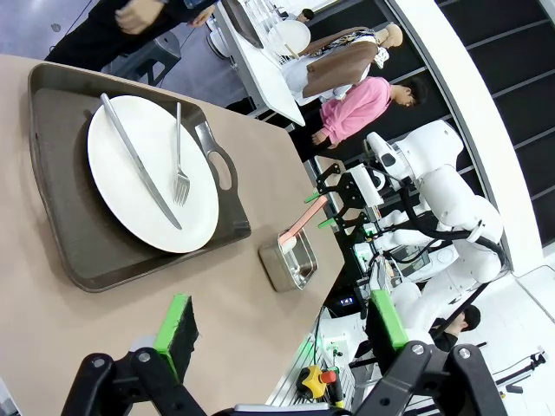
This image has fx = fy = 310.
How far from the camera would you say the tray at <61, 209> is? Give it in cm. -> 28.7 cm
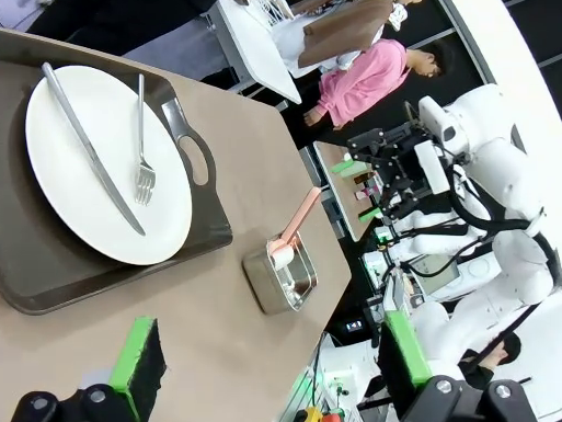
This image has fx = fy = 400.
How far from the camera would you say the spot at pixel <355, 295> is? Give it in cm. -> 255.5 cm
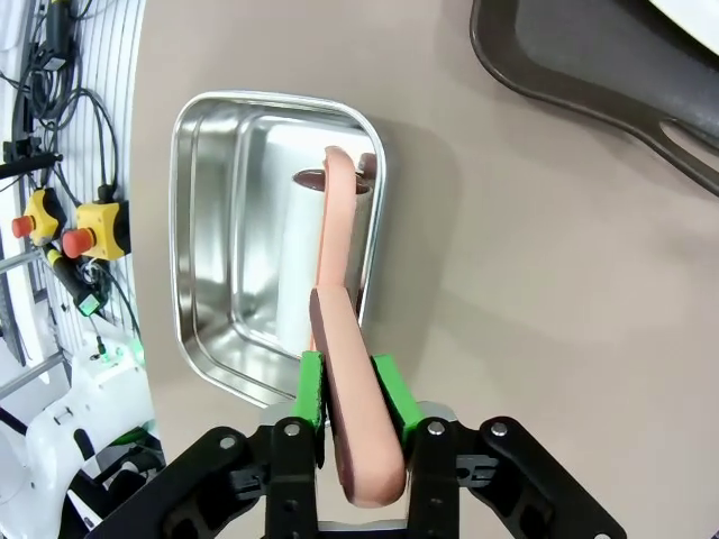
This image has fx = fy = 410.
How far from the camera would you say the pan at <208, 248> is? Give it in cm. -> 26.1 cm
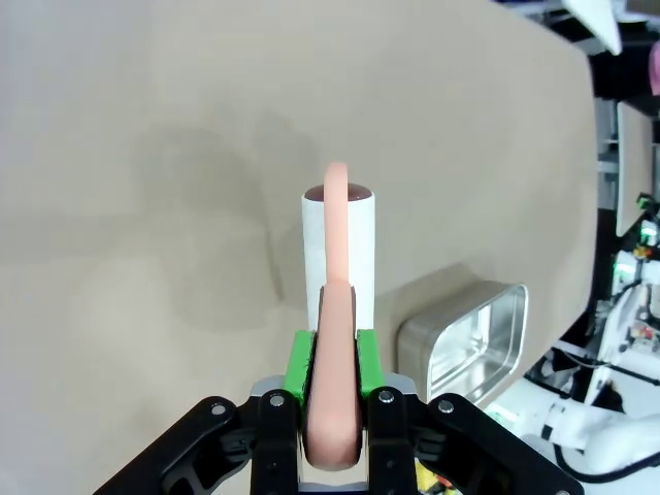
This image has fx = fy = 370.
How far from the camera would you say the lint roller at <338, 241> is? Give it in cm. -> 17.6 cm
